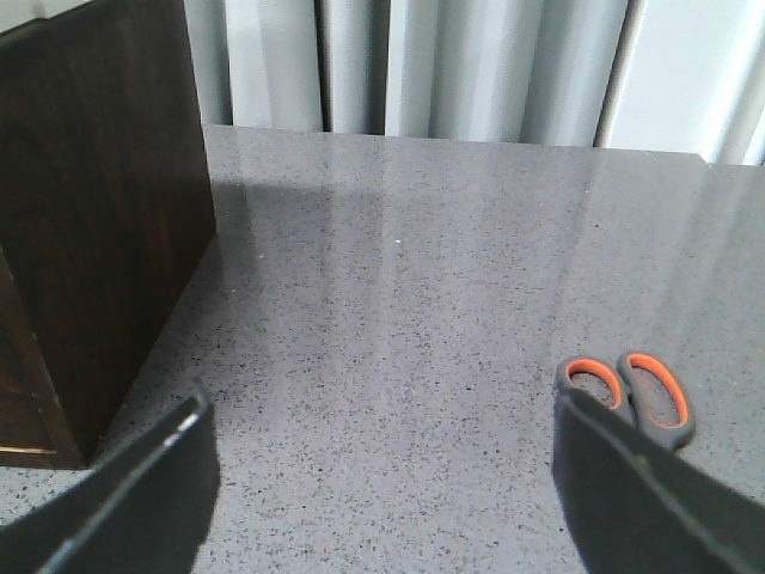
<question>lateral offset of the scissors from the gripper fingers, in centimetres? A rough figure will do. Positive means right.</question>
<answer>15</answer>
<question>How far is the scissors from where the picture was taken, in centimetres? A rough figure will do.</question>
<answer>36</answer>
